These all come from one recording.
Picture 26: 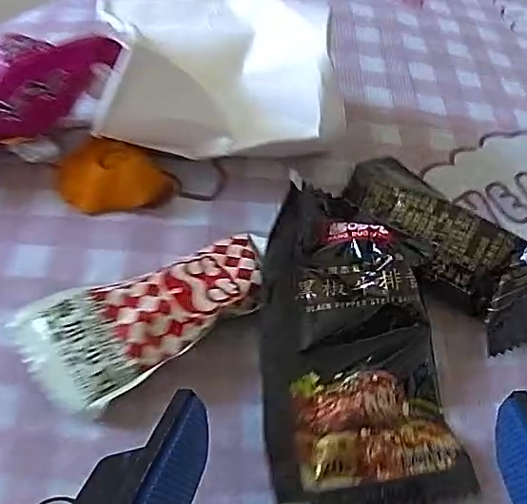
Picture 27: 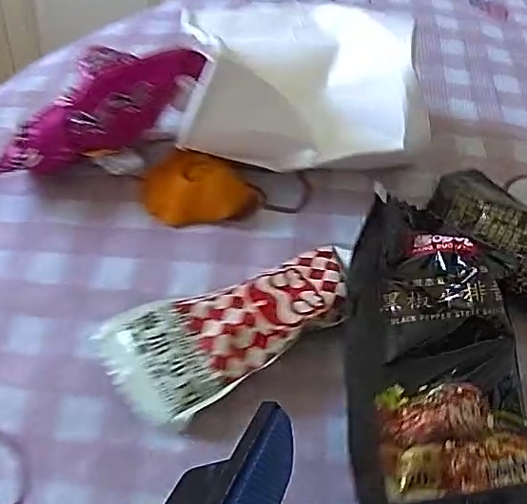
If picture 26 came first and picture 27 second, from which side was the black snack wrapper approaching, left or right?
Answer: left
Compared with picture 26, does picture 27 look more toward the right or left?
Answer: left
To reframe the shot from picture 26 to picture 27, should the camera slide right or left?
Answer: left
